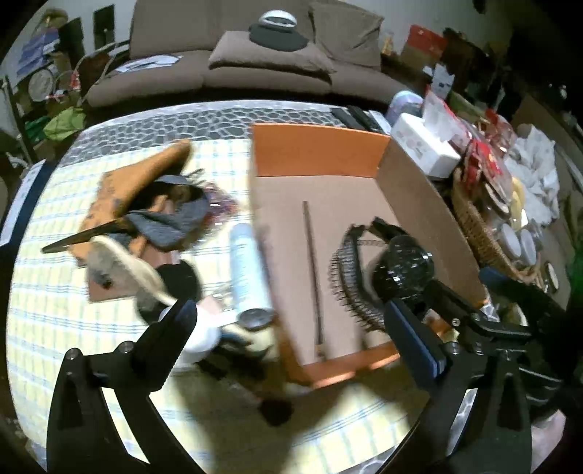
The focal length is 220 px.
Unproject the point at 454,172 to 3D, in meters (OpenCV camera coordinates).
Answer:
(0.382, -0.147, 0.405)

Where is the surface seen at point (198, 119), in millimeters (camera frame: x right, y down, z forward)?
(-205, -261, 427)

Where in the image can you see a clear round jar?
[405,265]

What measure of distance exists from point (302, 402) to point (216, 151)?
0.394m

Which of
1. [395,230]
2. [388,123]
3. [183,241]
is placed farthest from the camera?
[388,123]

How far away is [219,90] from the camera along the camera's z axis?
31.38 inches

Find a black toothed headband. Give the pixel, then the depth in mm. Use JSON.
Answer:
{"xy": [344, 284], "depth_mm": 251}

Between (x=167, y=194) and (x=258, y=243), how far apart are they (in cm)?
13.3

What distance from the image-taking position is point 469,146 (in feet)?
1.208

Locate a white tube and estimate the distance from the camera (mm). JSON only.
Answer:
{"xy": [247, 269], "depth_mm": 200}

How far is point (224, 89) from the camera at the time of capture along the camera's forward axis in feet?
2.610

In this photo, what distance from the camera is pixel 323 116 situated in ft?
1.720

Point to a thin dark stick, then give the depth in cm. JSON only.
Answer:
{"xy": [313, 269], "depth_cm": 26.8}

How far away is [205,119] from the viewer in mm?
430

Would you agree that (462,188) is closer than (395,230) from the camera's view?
No

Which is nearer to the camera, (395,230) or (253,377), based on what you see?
(253,377)

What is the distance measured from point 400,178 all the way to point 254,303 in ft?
0.993

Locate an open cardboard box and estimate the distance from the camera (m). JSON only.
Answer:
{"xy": [321, 149], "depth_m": 0.325}

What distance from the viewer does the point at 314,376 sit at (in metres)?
0.136

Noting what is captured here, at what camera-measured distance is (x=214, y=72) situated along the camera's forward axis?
72.9cm

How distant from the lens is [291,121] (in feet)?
1.564

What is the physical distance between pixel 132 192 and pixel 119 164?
20.4cm
